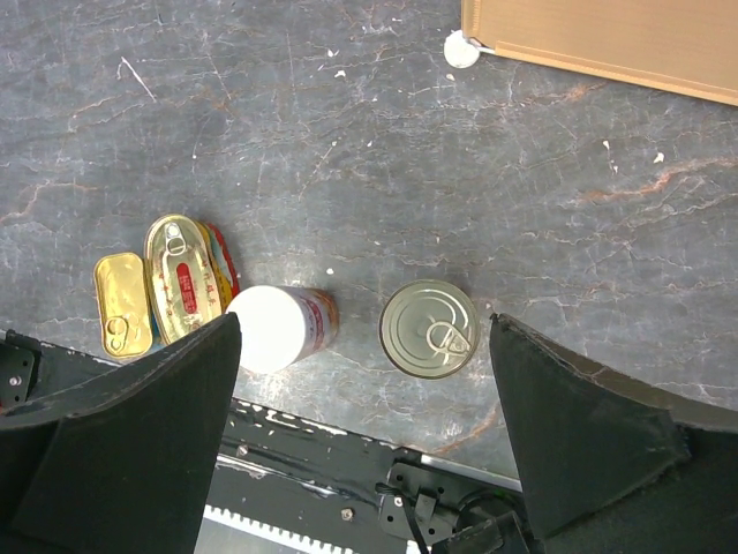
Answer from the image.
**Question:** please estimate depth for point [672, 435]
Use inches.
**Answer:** 2.4 inches

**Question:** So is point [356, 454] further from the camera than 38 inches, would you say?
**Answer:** no

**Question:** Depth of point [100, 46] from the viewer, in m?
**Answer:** 0.507 meters

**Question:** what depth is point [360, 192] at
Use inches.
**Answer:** 17.8 inches

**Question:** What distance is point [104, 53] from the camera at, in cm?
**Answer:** 50.6 centimeters

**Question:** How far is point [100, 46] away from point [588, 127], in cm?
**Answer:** 53.3 centimeters

